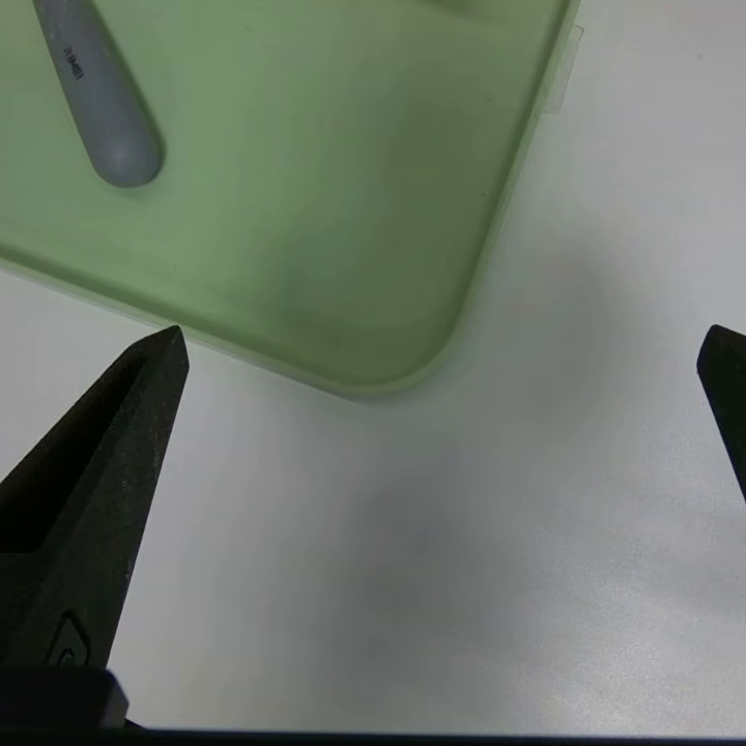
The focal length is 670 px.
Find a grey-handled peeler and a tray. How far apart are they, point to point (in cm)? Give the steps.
Grey-handled peeler: at (112, 122), depth ≈ 22.8 cm
Tray: at (347, 107), depth ≈ 23.4 cm
Difference across the image ≈ 8.0 cm
Depth difference = 23.4 - 22.8 = 0.6 cm
Distance = sqrt(difference across the image^2 + depth difference^2) = sqrt(8.0^2 + 0.6^2) = 8.0 cm
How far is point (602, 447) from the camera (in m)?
0.215
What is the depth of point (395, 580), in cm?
22.6
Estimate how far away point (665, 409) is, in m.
0.212
